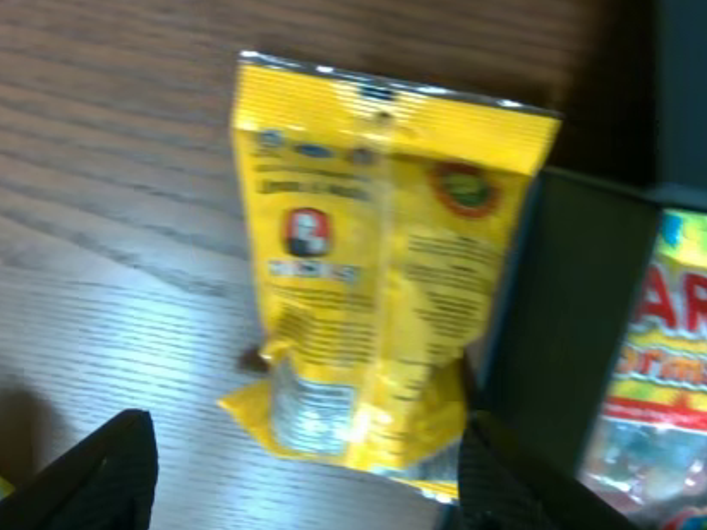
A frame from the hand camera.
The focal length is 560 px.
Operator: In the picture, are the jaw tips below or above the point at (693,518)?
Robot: In the picture, the jaw tips are above the point at (693,518).
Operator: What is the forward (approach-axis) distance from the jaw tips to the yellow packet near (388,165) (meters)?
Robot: 0.118 m in the pointing direction.
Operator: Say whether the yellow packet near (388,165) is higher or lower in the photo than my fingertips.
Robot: In the photo, the yellow packet near (388,165) appears higher than the fingertips.
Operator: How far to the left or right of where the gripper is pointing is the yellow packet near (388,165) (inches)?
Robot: Maybe 1.2 in to the right.
